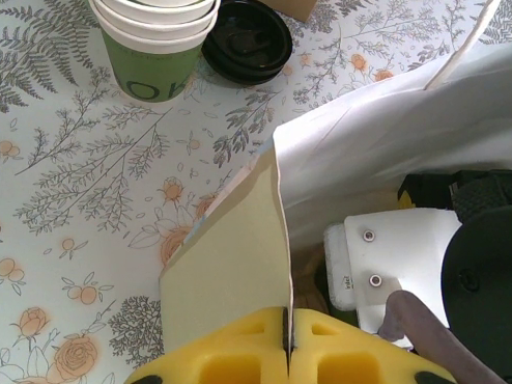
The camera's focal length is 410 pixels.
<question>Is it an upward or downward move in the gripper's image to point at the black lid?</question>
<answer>Up</answer>
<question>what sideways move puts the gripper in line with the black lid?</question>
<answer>Left 3.5 cm</answer>
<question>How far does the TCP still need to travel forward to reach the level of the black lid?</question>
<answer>34.7 cm</answer>
